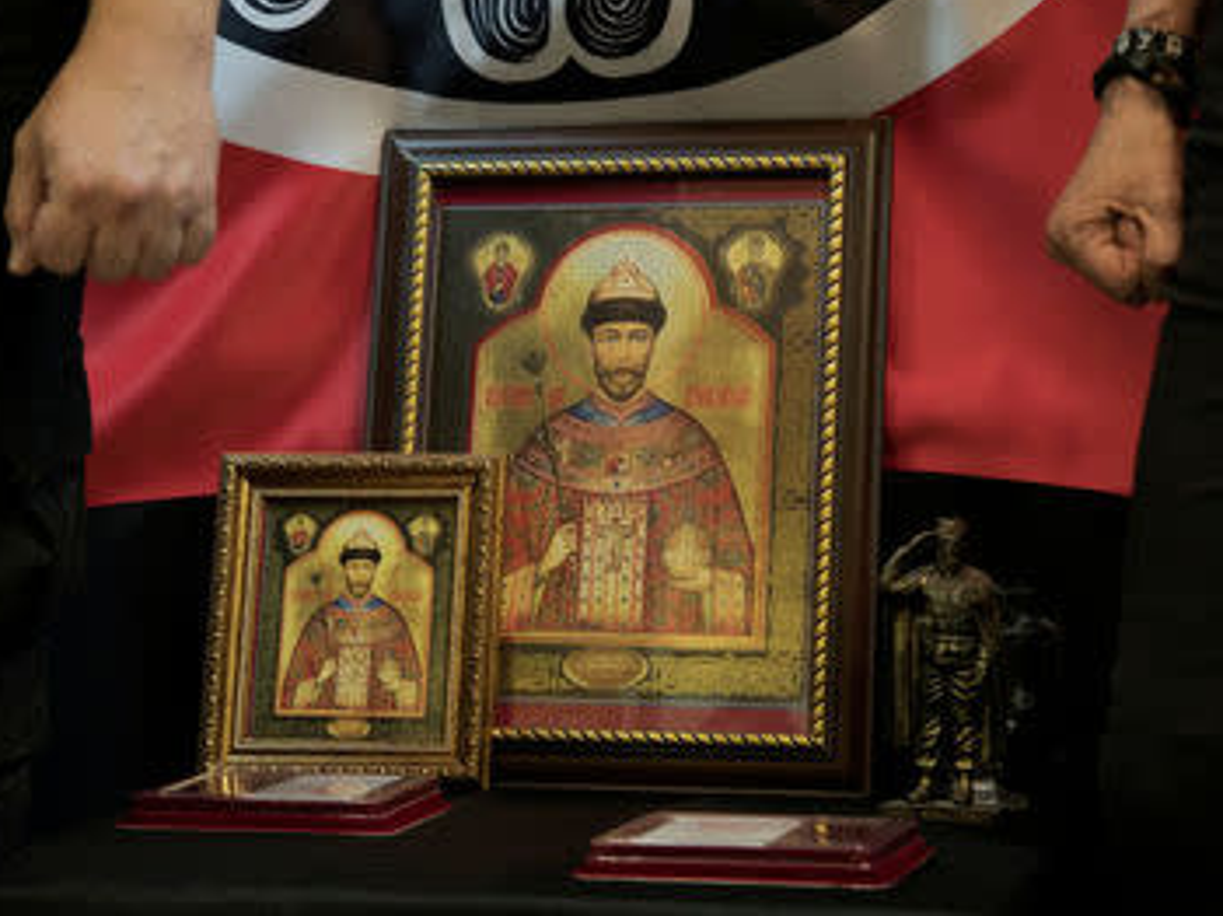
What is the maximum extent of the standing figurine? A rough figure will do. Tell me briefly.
16 centimeters end to end.

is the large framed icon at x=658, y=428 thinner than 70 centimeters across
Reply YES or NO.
YES

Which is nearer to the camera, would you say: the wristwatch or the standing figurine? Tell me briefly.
Should be the wristwatch.

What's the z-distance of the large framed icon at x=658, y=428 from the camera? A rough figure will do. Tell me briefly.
Its depth is about 186 centimeters.

